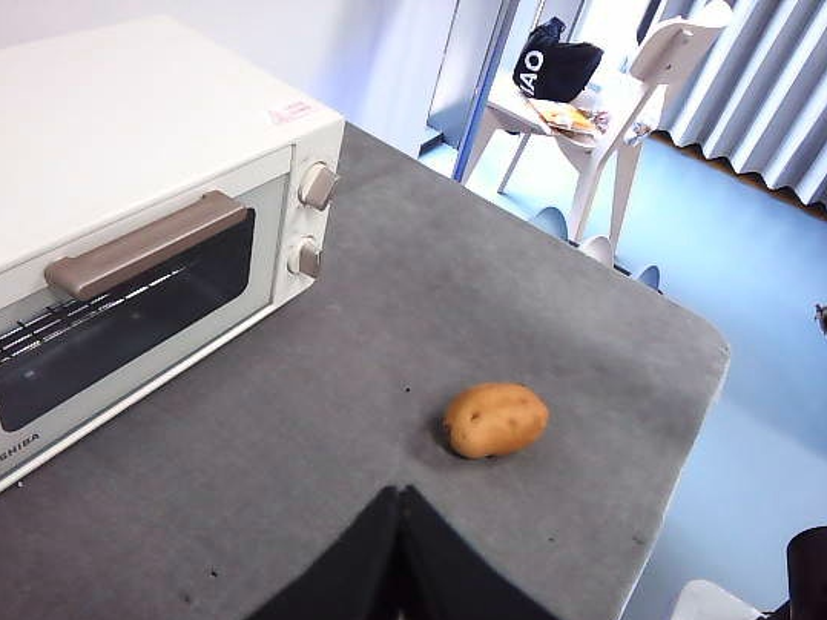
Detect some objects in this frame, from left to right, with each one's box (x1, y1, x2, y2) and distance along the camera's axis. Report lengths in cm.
- brown potato: [443, 382, 549, 459]; 58.0 cm
- white chair: [465, 0, 732, 262]; 160.9 cm
- black cloth bag: [512, 17, 603, 103]; 190.2 cm

